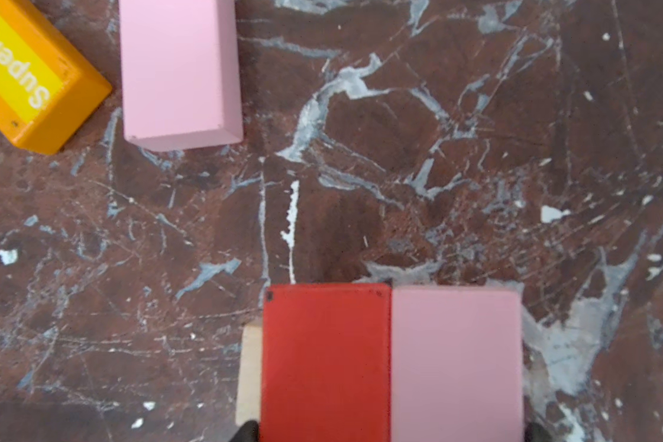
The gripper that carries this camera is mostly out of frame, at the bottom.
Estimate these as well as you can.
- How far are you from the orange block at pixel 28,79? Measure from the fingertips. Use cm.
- The orange block at pixel 28,79 is 13.7 centimeters away.
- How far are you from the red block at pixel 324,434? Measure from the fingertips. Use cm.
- The red block at pixel 324,434 is 1.5 centimeters away.
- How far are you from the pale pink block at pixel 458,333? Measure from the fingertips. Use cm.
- The pale pink block at pixel 458,333 is 3.0 centimeters away.
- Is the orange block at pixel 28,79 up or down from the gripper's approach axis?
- In the gripper's own frame, pointing straight at the orange block at pixel 28,79 requires the gripper to move up.
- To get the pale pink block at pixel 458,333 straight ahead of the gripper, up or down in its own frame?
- In the gripper frame, pointing straight at the pale pink block at pixel 458,333 requires the gripper to move up.
